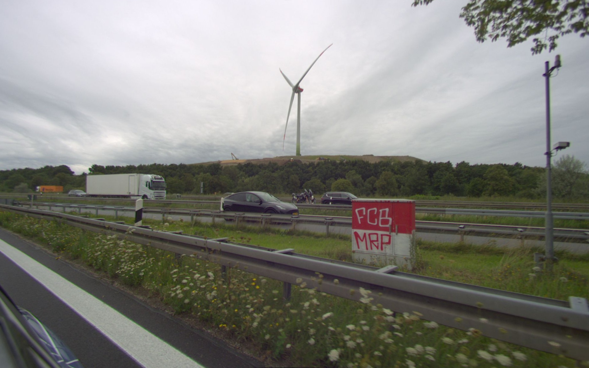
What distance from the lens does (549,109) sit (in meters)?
5.57

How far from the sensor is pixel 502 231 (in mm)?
7777

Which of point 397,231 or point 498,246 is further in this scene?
point 498,246

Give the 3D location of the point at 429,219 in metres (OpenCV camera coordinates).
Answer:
(8.03, 2.06, 17.66)

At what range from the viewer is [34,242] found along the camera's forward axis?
8485mm

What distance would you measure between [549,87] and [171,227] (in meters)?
13.4

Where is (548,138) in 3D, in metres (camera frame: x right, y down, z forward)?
(4.69, -0.78, 5.55)

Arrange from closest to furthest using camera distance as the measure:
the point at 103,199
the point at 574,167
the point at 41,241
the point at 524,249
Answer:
the point at 524,249 → the point at 41,241 → the point at 574,167 → the point at 103,199

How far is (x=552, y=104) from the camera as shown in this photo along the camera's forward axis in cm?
554

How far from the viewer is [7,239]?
9.31 meters

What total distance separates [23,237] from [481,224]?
13.7 meters

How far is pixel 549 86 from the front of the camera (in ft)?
18.3

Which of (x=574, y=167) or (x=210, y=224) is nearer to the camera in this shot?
(x=210, y=224)

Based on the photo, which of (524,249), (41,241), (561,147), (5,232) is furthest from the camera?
(5,232)

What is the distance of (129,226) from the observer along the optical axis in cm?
1458

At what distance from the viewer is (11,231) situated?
35.7 feet

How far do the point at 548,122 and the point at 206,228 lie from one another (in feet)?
37.5

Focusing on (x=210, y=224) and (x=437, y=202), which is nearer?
(x=210, y=224)

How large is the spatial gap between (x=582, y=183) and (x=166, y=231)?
35310 mm

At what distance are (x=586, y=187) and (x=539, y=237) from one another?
29720mm

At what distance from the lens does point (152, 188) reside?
4381 centimetres

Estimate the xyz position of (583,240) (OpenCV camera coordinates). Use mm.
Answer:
(6936, 1319, 7231)

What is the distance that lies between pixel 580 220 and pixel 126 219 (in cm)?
2282
